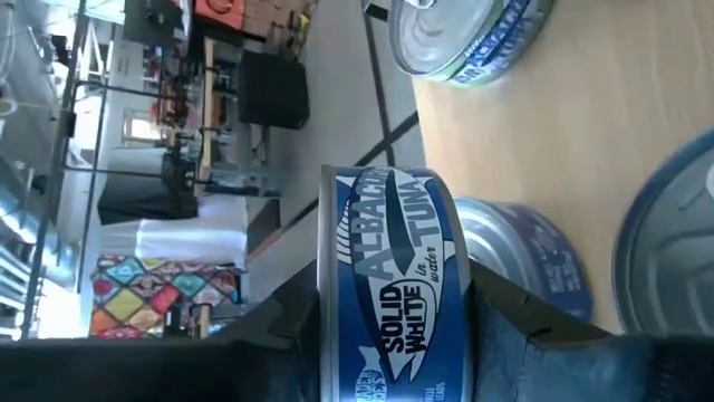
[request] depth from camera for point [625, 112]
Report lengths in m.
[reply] 0.129 m
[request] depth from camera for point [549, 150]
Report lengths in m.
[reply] 0.156 m
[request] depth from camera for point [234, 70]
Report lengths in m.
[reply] 3.691 m
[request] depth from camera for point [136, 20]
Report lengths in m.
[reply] 3.401 m
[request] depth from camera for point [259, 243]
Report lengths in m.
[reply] 4.480 m
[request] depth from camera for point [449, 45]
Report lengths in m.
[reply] 0.168 m
